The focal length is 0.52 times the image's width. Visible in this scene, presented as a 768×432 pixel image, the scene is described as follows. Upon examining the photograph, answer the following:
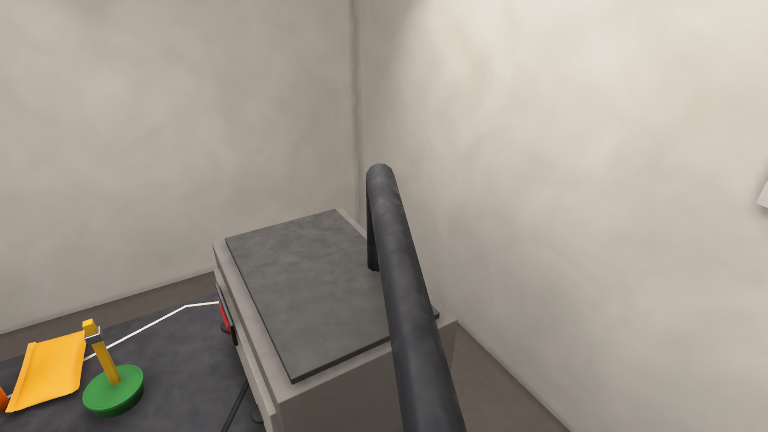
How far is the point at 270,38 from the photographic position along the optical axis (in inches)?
87.73

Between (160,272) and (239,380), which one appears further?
(160,272)

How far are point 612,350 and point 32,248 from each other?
2693 mm

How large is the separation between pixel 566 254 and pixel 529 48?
0.751 m

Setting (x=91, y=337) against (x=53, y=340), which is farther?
(x=53, y=340)

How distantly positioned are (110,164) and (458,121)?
176.5cm

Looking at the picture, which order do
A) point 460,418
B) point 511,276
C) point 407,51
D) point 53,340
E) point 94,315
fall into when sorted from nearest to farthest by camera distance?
point 460,418
point 53,340
point 511,276
point 407,51
point 94,315

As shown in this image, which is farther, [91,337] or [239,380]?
[239,380]

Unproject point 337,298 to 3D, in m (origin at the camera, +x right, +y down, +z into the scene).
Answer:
(-0.094, 0.166, 0.822)

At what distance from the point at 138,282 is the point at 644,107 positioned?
8.676 ft

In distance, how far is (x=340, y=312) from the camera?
788 millimetres

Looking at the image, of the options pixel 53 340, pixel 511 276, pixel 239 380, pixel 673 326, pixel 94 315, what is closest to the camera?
pixel 239 380

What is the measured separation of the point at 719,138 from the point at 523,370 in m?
1.276

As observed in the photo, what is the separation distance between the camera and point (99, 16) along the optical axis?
182.5 centimetres

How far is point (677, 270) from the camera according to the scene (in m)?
1.184

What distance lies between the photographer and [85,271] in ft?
7.419

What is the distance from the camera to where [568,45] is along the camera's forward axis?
1.298 meters

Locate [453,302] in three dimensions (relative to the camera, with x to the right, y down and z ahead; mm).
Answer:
(385, 479, 2264)

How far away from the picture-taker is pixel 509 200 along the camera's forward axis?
5.561ft

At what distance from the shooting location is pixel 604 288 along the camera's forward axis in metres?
1.410

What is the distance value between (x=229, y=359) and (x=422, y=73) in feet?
5.015

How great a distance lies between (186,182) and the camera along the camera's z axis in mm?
2332

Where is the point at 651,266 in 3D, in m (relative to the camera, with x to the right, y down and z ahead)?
(0.816, 0.154, 1.247)
